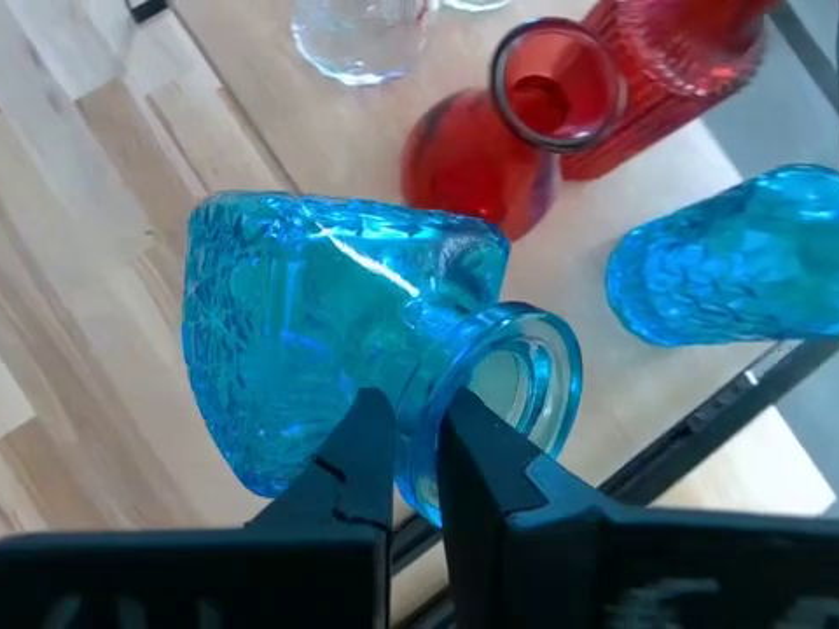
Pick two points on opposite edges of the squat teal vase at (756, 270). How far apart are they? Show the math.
Actual size ≈ 6.0 cm
Edge pixels: (751, 178), (760, 338)
Apparent size = sqrt((760 - 751)^2 + (338 - 178)^2) = 160 px
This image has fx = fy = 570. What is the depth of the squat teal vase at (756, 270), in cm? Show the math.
Distance from the camera = focal length * actual size / apparent size = 570 * 6.0 / 160 = 21.4 cm
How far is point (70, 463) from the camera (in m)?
0.37
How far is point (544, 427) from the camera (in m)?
0.12
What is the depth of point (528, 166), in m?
0.20
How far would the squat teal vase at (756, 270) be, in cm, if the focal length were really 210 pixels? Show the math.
Distance from the camera = focal length * actual size / apparent size = 210 * 6.0 / 160 = 7.9 cm
